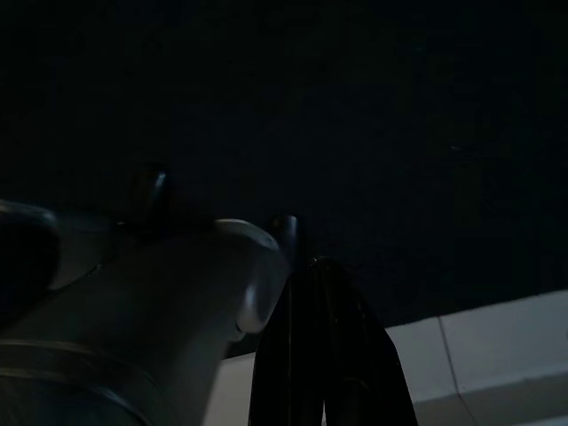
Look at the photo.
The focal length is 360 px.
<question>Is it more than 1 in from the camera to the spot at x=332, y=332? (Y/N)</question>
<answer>Y</answer>
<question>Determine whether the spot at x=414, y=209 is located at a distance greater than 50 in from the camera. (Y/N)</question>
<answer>N</answer>
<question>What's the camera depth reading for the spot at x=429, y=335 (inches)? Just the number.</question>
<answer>25.4</answer>
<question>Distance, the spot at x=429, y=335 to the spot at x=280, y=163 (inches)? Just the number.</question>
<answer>16.2</answer>
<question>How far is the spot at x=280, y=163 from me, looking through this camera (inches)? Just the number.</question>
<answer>24.5</answer>
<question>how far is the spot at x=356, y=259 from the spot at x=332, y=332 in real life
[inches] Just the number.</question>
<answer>22.1</answer>
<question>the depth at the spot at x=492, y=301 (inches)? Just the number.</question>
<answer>23.5</answer>
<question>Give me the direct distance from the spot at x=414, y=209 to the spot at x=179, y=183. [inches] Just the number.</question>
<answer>16.2</answer>
